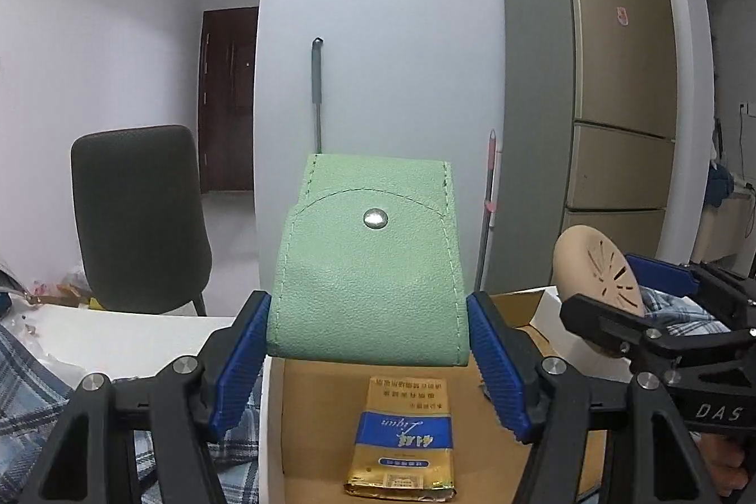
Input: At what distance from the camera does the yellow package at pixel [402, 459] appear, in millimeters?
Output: About 148 mm.
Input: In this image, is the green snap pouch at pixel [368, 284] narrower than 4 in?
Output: Yes
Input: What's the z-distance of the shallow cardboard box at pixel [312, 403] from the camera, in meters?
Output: About 0.204 m.
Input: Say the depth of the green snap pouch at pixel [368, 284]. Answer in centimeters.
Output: 11.7 cm.
